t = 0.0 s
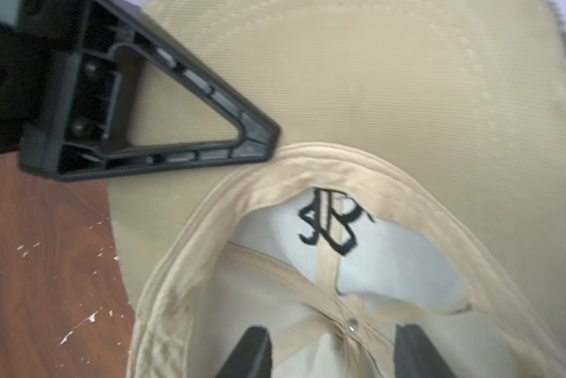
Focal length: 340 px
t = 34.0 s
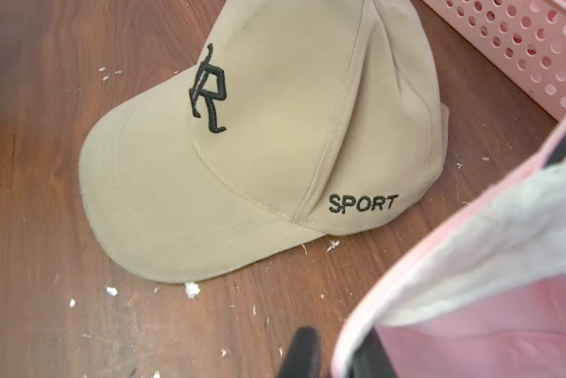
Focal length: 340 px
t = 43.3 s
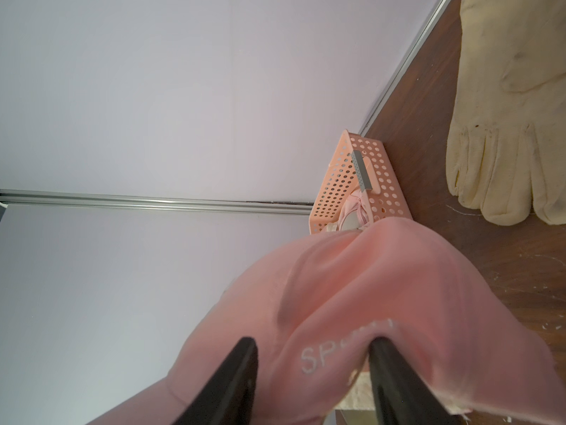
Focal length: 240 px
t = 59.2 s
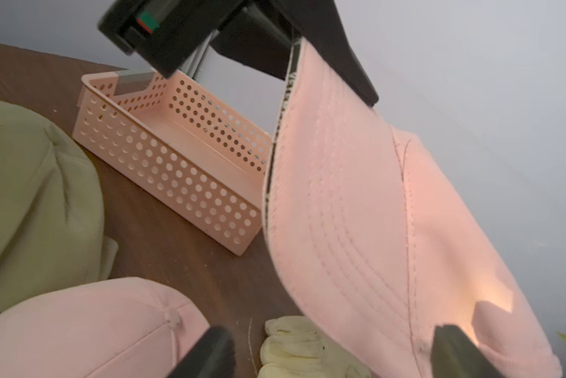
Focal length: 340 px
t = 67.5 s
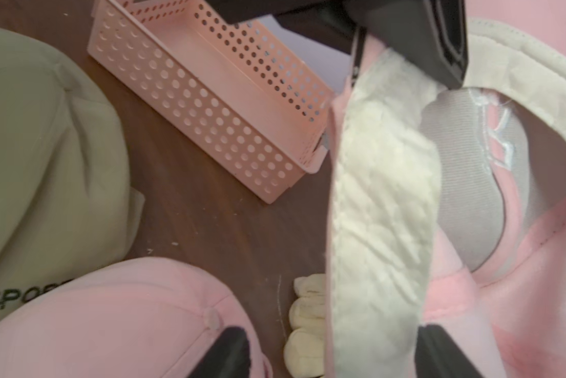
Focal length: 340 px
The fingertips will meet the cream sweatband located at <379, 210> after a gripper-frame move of 0.6 inches right, 1.3 inches up and 0.5 inches forward.
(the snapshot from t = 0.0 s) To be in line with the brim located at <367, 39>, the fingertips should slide 0.7 inches right.
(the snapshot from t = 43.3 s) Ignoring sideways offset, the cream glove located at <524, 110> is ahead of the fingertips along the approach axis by 6.8 inches.
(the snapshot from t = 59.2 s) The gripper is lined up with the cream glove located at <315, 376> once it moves 0.2 inches left and 12.1 inches down.
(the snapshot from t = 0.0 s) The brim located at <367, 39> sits 4.8 inches from the camera.
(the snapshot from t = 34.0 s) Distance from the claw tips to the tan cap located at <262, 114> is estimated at 5.6 inches.
